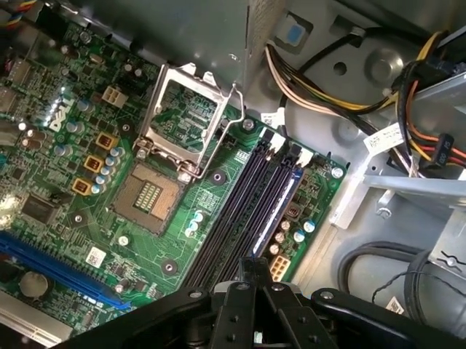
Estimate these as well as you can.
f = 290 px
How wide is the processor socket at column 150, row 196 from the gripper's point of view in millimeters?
The estimated width of the processor socket at column 150, row 196 is 41 mm.
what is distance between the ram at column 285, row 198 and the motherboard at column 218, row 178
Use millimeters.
A straight line from the ram at column 285, row 198 to the motherboard at column 218, row 178 would be 52 mm long.
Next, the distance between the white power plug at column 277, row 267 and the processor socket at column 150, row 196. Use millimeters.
The direct distance between the white power plug at column 277, row 267 and the processor socket at column 150, row 196 works out to 103 mm.
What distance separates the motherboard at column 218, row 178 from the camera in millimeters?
From the lens, the motherboard at column 218, row 178 is about 206 mm away.
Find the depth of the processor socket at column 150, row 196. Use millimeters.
In this image, the depth of the processor socket at column 150, row 196 is roughly 207 mm.
